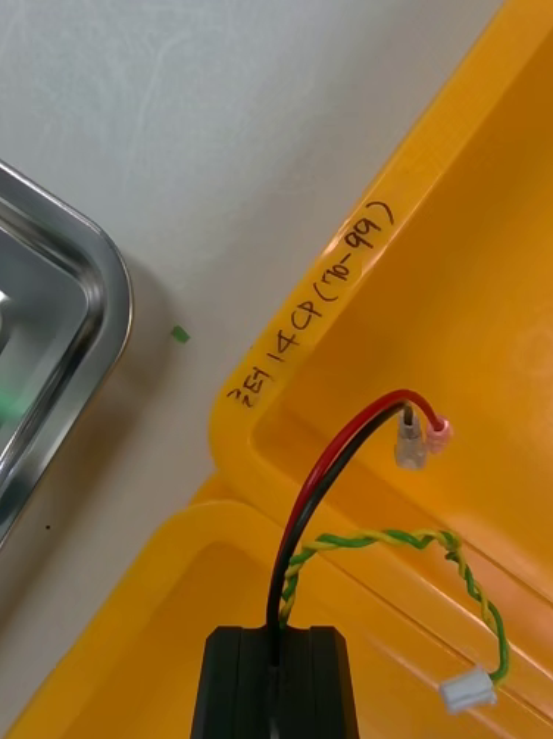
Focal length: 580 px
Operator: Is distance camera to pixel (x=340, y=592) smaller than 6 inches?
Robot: no
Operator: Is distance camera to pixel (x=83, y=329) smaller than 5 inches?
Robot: no
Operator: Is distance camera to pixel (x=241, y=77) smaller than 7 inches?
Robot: no
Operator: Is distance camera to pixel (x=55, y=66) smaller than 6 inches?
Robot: no
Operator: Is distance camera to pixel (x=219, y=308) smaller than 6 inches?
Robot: no
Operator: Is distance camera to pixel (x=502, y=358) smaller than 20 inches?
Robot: yes
